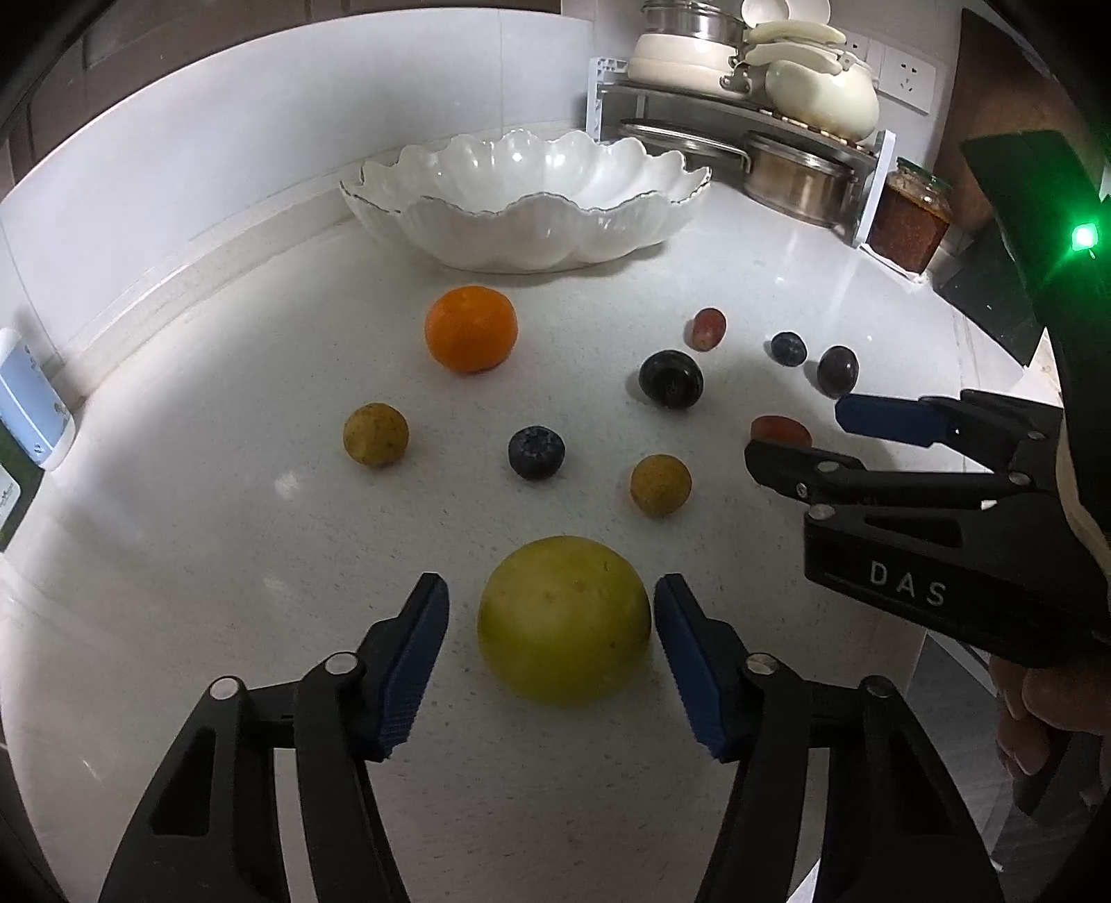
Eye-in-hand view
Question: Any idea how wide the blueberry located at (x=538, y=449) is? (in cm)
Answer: 2.2 centimetres

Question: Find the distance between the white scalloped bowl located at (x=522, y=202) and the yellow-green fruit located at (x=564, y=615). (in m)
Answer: 0.188 metres

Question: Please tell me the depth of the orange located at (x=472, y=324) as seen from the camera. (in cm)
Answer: 18.1 centimetres

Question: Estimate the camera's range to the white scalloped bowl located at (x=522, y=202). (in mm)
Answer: 181 millimetres

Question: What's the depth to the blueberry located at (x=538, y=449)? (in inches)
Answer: 6.2 inches

